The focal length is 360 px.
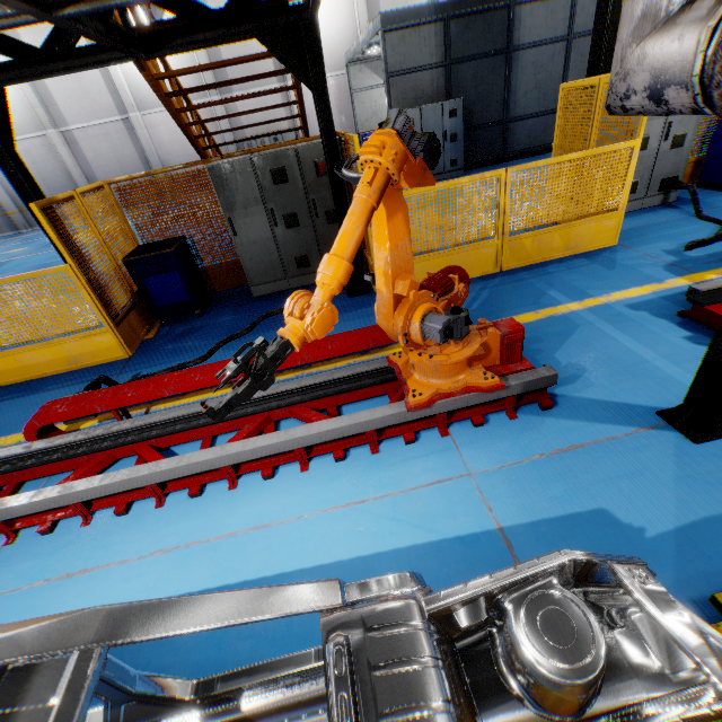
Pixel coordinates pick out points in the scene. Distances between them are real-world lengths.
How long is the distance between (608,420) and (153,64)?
7756 millimetres

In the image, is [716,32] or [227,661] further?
[227,661]

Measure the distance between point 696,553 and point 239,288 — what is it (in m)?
7.22

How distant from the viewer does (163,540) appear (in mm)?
2889

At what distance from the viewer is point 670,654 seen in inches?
51.3

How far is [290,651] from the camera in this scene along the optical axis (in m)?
2.14

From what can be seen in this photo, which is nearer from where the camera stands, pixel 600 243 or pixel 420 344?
pixel 420 344

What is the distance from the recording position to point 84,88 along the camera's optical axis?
1725 cm

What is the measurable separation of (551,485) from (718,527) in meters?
0.95

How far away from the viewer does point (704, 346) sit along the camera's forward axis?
3637 millimetres

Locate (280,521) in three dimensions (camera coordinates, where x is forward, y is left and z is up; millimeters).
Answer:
(2852, 637, -1270)

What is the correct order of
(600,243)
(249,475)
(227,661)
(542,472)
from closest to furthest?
(227,661), (542,472), (249,475), (600,243)

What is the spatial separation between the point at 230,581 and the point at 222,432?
1.51 meters

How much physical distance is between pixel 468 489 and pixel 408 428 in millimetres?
749

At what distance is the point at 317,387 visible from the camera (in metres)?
3.75

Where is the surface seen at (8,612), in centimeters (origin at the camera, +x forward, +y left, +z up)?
(263, 257, -183)

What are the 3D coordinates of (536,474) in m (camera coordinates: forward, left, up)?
(2.81, -1.36, -0.88)

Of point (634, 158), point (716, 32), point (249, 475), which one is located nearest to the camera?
point (716, 32)

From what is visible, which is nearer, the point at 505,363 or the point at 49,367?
the point at 505,363

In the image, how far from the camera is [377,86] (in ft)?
57.2

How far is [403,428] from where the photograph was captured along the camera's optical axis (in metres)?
3.33

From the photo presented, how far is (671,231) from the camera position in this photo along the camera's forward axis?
5.95 meters

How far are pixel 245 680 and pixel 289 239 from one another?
5872 mm
